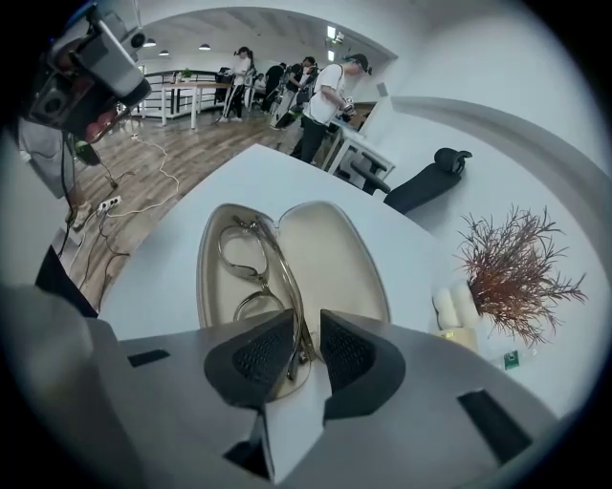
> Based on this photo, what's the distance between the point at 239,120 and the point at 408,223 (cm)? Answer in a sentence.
The point at 408,223 lies at a distance from the point at 239,120 of about 362.9 centimetres.
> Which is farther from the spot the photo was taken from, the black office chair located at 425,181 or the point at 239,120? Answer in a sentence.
Between the black office chair located at 425,181 and the point at 239,120, the more distant from the lens is the point at 239,120.
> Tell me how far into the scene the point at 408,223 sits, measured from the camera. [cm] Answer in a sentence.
The photo places the point at 408,223 at a depth of 39.4 centimetres.
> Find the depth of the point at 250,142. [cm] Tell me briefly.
The depth of the point at 250,142 is 184.9 centimetres.
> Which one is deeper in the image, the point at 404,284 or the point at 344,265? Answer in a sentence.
Given the point at 344,265 and the point at 404,284, the farther one from the lens is the point at 404,284.
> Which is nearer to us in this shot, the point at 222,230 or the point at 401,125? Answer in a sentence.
Comparing the point at 222,230 with the point at 401,125, the nearer to the camera is the point at 222,230.
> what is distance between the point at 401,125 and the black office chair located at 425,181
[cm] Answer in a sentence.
The direct distance between the point at 401,125 and the black office chair located at 425,181 works out to 119.9 centimetres.
